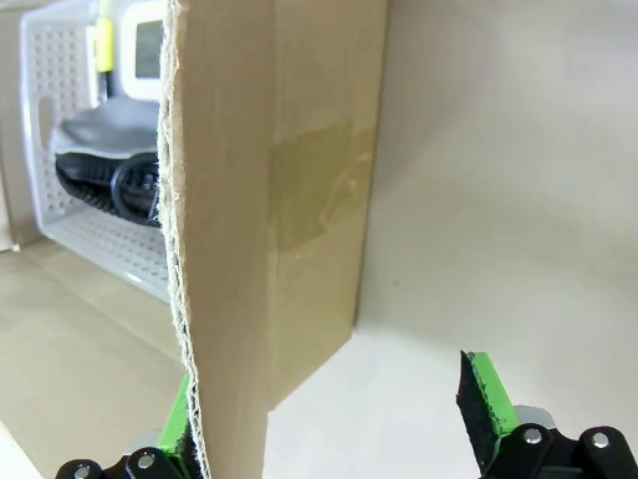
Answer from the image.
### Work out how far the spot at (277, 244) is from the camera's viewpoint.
20.3 cm

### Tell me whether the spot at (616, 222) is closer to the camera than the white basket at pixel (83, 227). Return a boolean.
true

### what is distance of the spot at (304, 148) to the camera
19.8 cm

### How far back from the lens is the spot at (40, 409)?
19.8 cm

